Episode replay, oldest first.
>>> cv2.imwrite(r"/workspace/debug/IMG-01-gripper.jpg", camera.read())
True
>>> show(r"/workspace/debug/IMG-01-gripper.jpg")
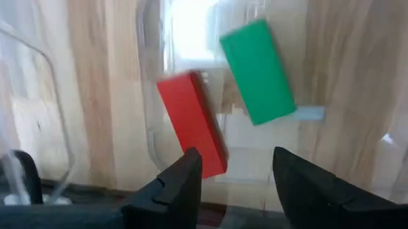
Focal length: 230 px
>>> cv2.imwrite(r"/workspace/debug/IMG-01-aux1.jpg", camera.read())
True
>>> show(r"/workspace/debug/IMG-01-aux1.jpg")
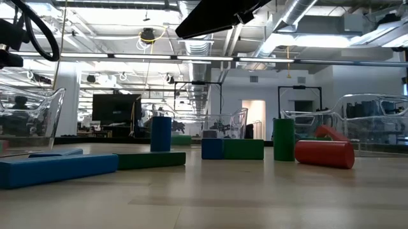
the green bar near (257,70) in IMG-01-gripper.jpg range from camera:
14.0 centimetres
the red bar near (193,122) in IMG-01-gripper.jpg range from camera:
15.5 centimetres
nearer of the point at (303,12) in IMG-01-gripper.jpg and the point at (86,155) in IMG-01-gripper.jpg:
The point at (303,12) in IMG-01-gripper.jpg
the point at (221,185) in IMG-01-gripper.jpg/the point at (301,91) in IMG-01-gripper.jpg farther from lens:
The point at (221,185) in IMG-01-gripper.jpg
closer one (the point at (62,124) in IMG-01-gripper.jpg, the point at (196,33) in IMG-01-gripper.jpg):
The point at (196,33) in IMG-01-gripper.jpg
